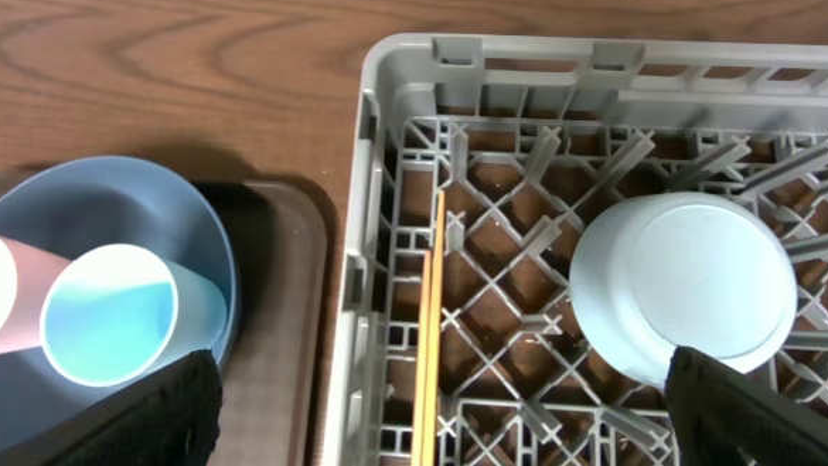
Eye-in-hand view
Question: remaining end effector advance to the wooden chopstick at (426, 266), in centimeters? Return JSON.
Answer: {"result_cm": 20.4}

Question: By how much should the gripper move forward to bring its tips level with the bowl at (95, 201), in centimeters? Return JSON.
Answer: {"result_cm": 24.5}

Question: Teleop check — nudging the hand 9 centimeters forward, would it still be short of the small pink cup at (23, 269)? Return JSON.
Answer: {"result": true}

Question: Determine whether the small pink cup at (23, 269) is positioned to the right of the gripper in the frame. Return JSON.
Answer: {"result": false}

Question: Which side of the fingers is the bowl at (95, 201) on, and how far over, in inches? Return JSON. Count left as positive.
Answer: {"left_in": 10.1}

